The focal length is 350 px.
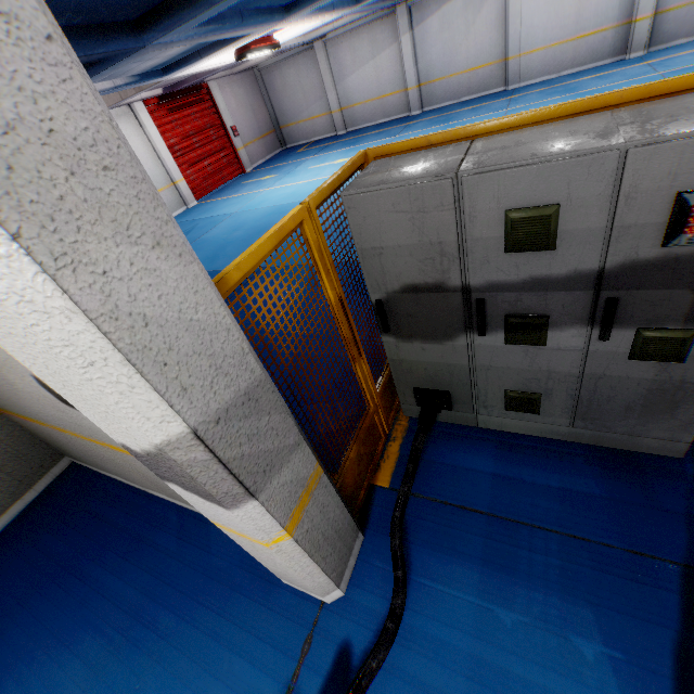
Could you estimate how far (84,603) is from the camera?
2.94 metres

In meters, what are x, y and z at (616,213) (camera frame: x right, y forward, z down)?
(1.26, 1.63, -0.63)

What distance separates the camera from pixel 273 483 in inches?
66.4

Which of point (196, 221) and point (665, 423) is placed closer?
point (665, 423)

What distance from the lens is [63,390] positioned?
124 cm

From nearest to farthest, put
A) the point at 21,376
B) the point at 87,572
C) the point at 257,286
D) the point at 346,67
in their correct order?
the point at 21,376 < the point at 87,572 < the point at 257,286 < the point at 346,67

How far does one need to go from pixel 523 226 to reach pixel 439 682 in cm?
258

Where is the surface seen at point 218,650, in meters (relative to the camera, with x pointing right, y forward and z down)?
(-0.89, 2.41, 2.11)

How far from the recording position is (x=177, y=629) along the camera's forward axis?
2.59m

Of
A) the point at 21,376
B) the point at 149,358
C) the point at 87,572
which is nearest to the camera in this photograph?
the point at 149,358

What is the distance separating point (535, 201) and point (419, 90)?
58.5 feet

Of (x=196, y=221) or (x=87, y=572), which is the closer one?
(x=87, y=572)

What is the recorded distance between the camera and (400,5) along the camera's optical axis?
13945mm

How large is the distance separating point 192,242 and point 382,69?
12501 millimetres

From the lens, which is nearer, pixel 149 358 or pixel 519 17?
pixel 149 358

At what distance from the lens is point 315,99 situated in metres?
17.7

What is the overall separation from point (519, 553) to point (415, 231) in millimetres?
2231

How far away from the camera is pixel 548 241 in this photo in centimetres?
180

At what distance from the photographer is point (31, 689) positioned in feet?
8.40

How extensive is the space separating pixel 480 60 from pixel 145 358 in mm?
18780

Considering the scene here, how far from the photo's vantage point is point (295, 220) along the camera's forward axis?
6.20 feet

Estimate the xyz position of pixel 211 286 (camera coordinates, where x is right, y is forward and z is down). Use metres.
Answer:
(-0.52, 1.33, -0.23)

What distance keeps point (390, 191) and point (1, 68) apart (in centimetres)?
159
